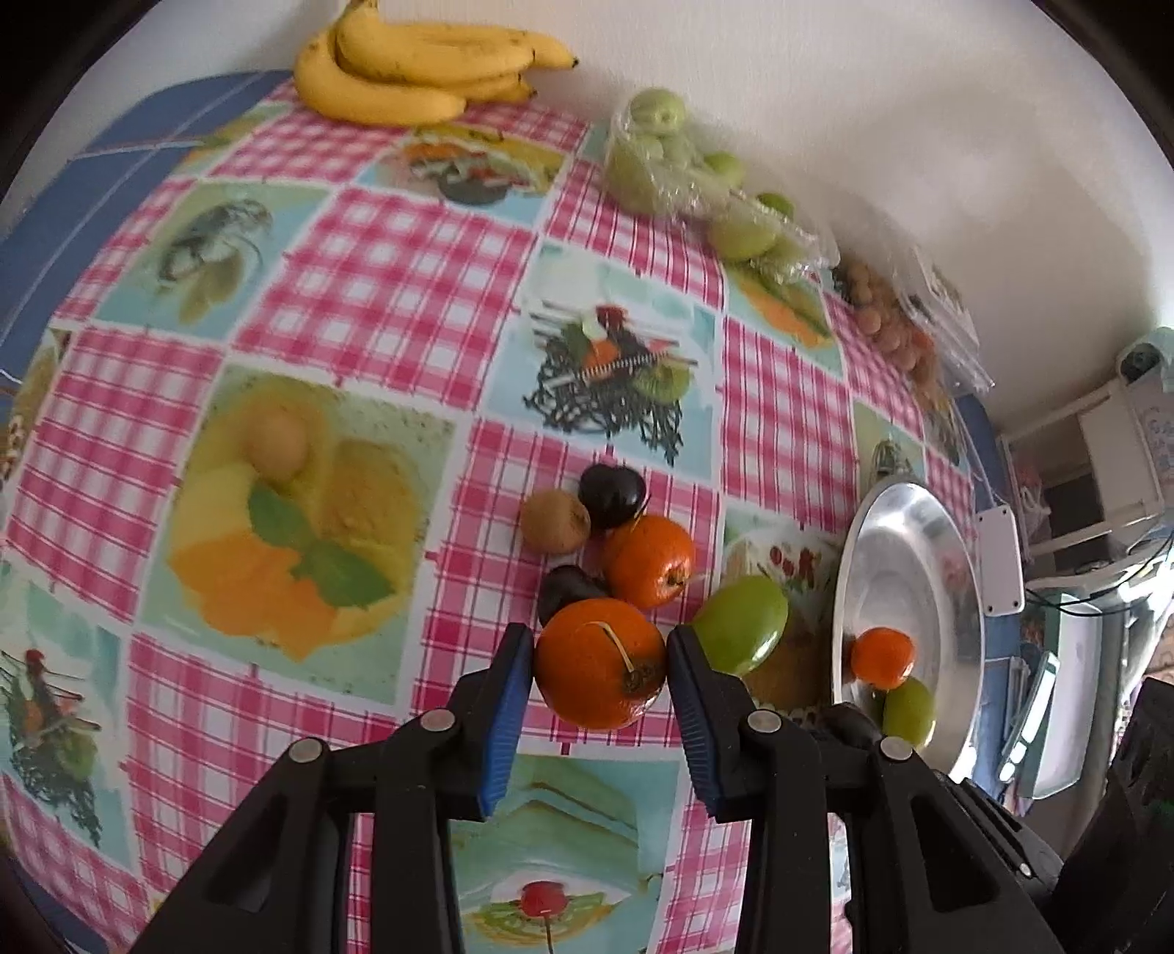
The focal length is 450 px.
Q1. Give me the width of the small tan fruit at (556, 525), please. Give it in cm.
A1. 2.6 centimeters wide.

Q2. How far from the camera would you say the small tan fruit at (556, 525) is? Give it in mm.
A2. That's 161 millimeters.

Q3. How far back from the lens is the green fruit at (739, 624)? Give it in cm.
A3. I'd say 17.2 centimeters.

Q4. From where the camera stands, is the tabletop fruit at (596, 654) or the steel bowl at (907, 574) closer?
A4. The tabletop fruit is in front.

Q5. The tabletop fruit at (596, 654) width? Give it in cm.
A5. My estimate is 3.4 centimeters.

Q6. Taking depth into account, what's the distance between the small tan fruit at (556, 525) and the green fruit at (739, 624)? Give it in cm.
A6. Close to 8.4 centimeters.

